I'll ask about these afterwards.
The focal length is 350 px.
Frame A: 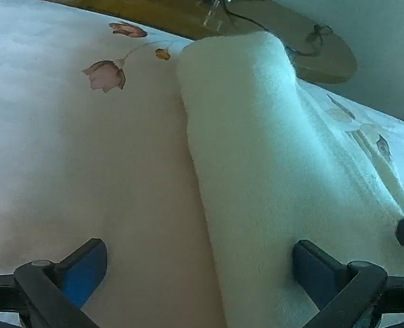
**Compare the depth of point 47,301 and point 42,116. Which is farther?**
Point 42,116

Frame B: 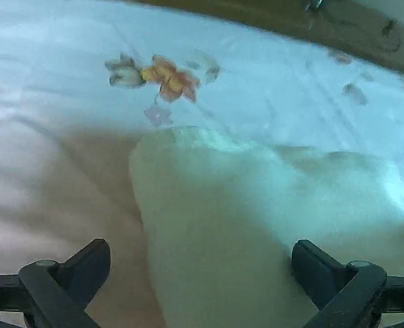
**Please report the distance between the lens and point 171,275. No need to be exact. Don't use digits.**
Fifteen centimetres

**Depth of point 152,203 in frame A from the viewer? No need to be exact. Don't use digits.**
Seventeen centimetres

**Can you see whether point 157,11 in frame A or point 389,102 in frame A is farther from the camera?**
Point 389,102 in frame A

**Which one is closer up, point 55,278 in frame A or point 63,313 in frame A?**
Point 63,313 in frame A

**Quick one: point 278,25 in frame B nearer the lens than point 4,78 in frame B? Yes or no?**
No

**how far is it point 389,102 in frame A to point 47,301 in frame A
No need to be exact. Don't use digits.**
One hundred forty-six centimetres

